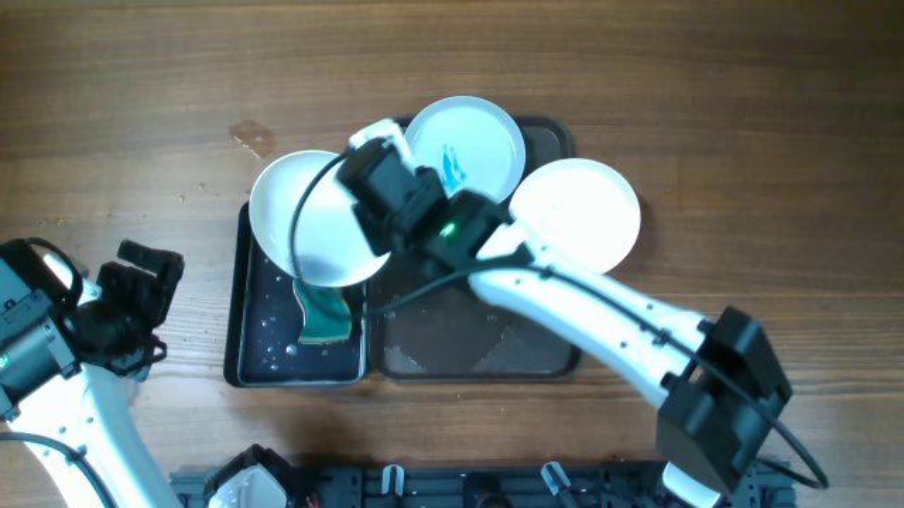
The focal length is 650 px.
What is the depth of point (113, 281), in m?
0.63
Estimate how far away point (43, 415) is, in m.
0.44
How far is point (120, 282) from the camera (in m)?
0.63
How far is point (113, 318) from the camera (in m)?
0.59
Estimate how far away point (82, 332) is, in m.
0.49
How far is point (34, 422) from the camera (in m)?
0.44
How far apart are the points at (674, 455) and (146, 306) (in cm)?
50.3
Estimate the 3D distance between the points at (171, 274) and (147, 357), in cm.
11.0
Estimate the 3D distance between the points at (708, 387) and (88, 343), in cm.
46.9
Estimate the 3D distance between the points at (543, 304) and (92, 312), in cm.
39.8
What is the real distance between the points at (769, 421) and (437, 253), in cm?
27.7
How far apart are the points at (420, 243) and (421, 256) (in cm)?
1.4
